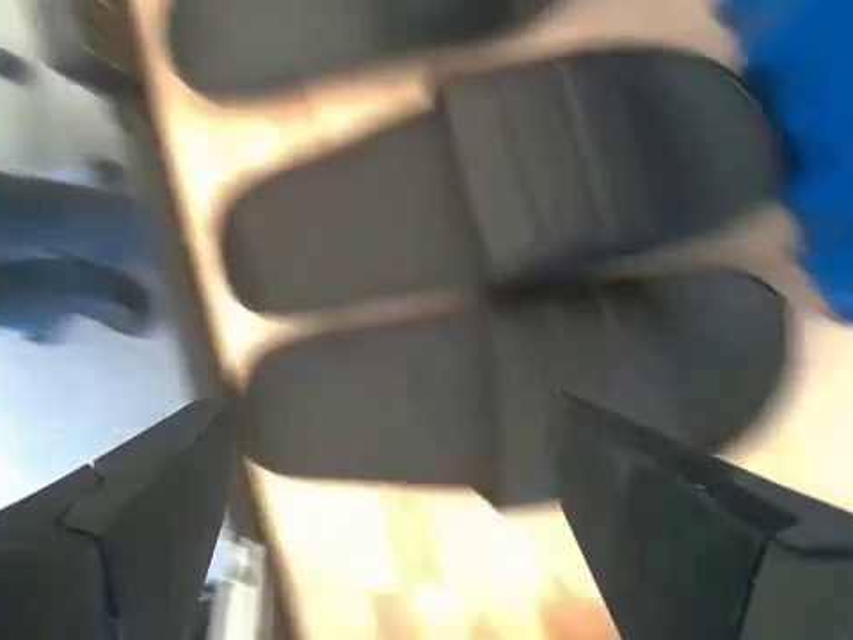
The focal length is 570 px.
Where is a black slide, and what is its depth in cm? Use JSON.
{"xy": [585, 157], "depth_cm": 25.0}
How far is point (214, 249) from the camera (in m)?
0.34
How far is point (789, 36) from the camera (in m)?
0.23
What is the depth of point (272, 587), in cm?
33.3
